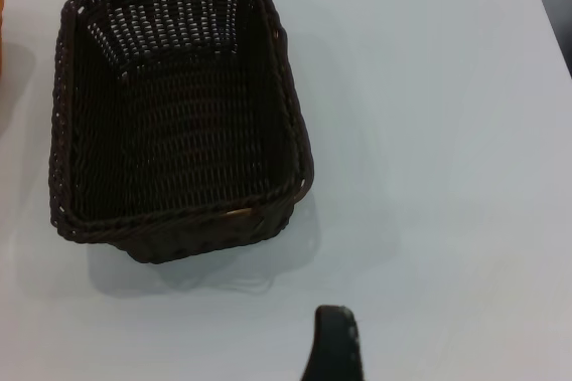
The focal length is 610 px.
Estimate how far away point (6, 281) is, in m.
0.51
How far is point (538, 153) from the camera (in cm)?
56.8
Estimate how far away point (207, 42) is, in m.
0.64
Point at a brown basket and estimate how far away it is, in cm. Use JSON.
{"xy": [181, 158], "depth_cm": 56.4}
